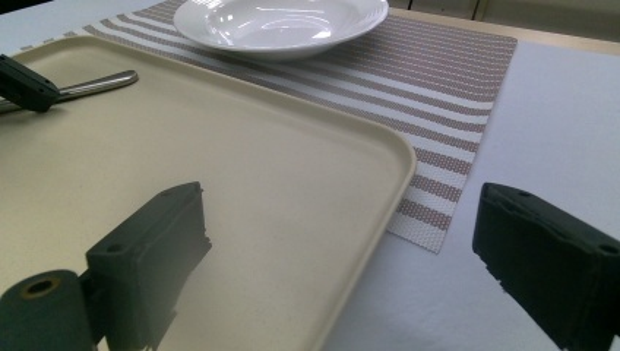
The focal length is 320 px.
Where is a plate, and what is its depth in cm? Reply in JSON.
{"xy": [280, 22], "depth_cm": 35.8}
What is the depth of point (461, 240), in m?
0.16
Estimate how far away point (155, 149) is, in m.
0.21
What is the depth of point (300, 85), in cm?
26.7
